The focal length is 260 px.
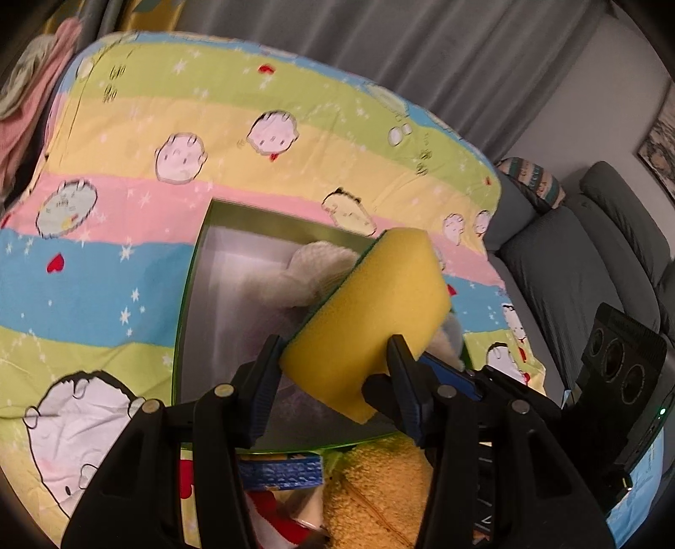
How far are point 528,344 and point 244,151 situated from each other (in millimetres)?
707

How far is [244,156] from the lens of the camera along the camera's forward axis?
33.0 cm

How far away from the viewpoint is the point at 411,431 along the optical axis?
7.1 centimetres

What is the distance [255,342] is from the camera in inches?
8.78

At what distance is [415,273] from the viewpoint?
0.12 m

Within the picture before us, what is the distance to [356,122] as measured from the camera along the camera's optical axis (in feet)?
1.24

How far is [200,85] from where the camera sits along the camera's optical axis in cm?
24.8

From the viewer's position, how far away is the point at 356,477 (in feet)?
0.46

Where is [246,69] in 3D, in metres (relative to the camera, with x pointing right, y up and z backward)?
(-0.133, 0.299, -0.267)

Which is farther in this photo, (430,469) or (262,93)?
(262,93)

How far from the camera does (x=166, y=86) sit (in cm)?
22.3

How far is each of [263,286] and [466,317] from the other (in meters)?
0.34

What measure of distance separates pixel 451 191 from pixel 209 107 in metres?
0.50

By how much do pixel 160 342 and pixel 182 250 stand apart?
0.345 feet

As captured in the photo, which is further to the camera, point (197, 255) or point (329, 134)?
point (329, 134)

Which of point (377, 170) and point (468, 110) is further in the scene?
point (468, 110)

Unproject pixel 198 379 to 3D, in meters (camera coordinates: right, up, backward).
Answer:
(-0.113, -0.083, -0.174)
